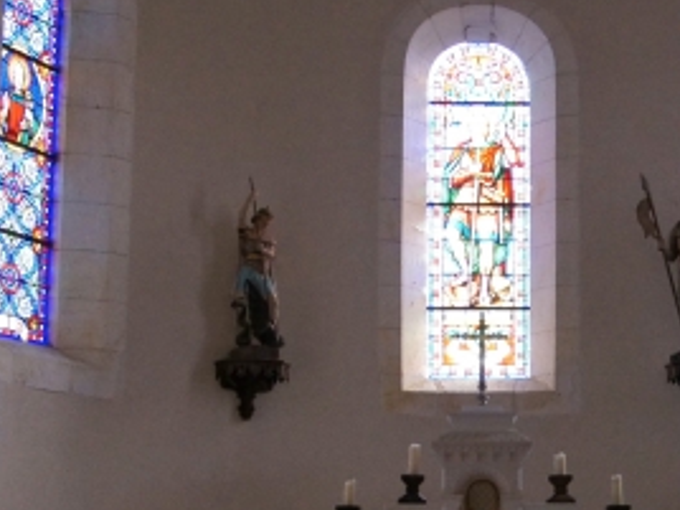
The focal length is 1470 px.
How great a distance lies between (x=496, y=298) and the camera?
1198 centimetres

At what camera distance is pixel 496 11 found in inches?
479

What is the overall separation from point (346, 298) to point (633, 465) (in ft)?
8.47

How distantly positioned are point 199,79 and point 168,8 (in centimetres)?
56

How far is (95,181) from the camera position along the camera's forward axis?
11.1 m

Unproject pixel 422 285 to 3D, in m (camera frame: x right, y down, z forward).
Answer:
(0.67, 0.25, 12.03)

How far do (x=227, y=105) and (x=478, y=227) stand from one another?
2229 mm

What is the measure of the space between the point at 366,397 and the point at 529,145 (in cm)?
254

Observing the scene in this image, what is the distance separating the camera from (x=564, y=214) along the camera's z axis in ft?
38.1

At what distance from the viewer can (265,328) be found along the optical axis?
1097cm

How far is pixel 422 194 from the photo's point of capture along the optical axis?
12.2m

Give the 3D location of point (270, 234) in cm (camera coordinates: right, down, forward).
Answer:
(-52, -15, 1156)

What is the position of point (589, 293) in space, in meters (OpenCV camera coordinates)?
(1.94, 0.29, 11.39)

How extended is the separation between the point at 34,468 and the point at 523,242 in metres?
4.34

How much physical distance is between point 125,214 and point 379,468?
8.69ft

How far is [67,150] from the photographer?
11244 millimetres

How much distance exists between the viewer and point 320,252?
1165 cm

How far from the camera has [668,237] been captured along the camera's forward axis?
36.4 ft
